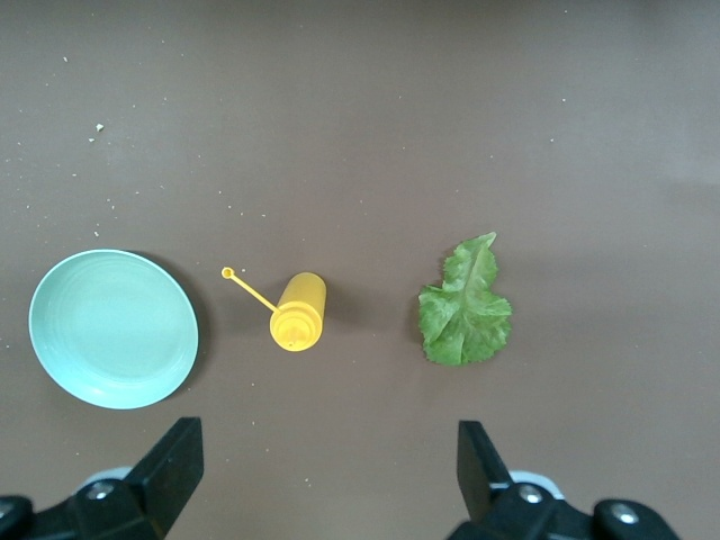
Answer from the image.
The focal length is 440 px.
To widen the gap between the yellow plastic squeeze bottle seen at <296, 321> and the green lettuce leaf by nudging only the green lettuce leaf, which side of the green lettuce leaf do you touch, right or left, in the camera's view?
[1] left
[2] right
1
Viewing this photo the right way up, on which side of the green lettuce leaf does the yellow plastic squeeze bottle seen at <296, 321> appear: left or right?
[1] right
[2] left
2
